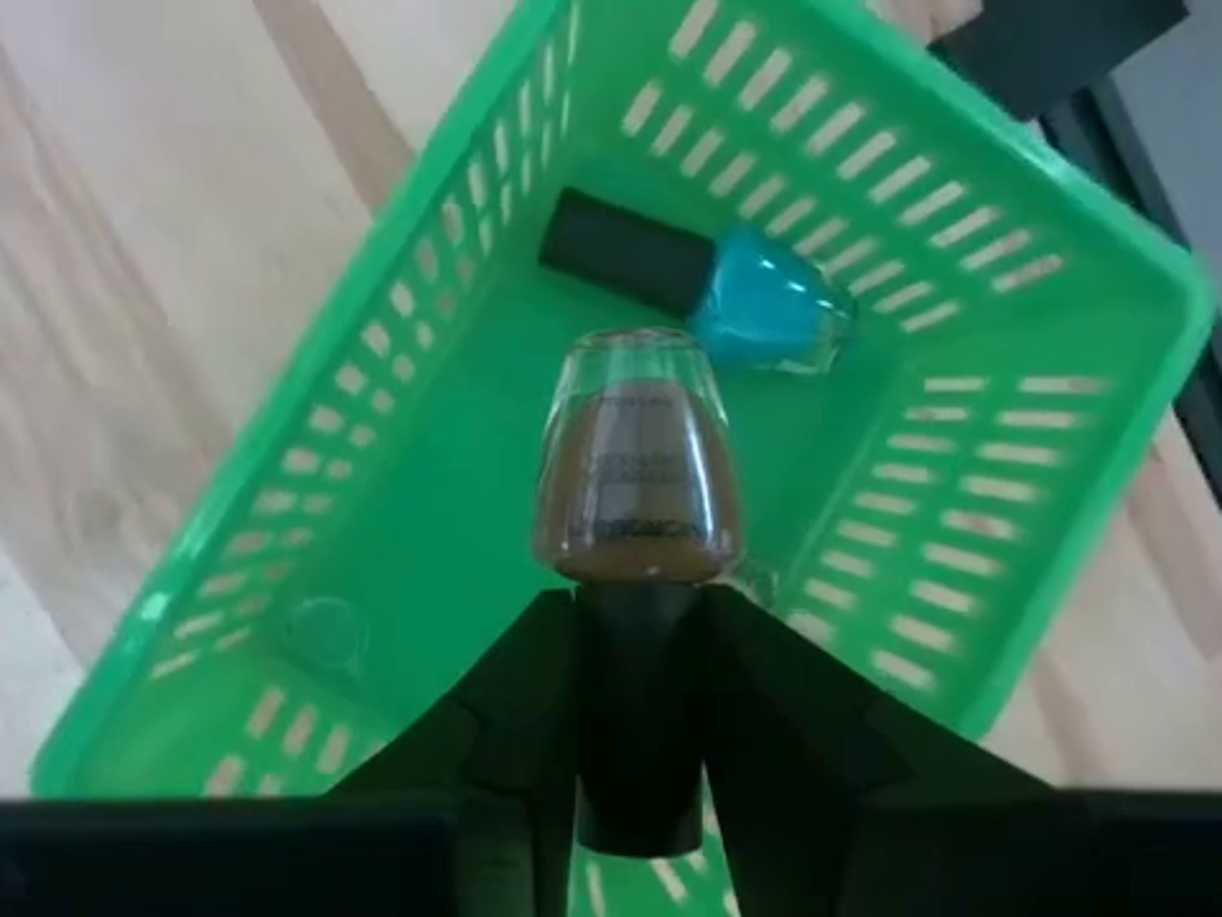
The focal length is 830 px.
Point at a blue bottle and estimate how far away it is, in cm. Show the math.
Pixel: (739, 289)
Edge pixels: (561, 202), (836, 352)
Apparent span = √((836 - 561)² + (352 - 202)²) = 313 px
Real span ≈ 6.2 cm
Distance from the camera = focal length · real span / apparent span = 830 · 6.2 / 313 = 16.4 cm
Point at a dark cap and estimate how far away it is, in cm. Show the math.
Pixel: (619, 250)
Edge pixels: (549, 222), (708, 284)
Apparent span = √((708 - 549)² + (284 - 222)²) = 171 px
Real span ≈ 3.3 cm
Distance from the camera = focal length · real span / apparent span = 830 · 3.3 / 171 = 16.0 cm
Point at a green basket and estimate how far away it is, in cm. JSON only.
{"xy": [935, 462], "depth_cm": 16.0}
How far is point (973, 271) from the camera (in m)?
0.14
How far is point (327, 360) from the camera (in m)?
0.11
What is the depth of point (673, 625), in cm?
9.5
